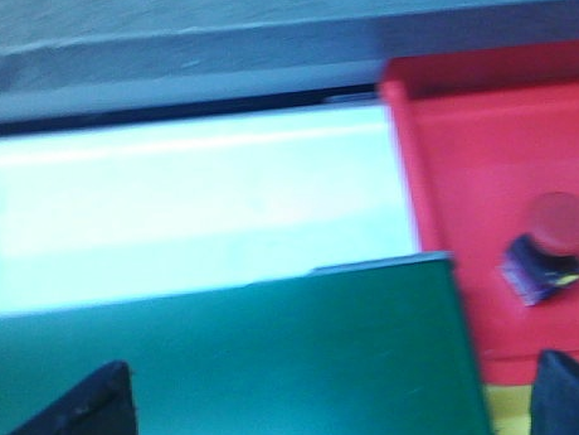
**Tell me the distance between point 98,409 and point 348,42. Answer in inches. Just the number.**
13.5

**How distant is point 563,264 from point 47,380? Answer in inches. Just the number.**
11.1

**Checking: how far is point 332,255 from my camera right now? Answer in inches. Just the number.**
16.3

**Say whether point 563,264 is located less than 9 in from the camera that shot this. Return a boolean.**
False

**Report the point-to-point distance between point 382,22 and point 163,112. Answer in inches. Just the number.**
7.4

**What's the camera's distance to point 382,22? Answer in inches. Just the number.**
15.3

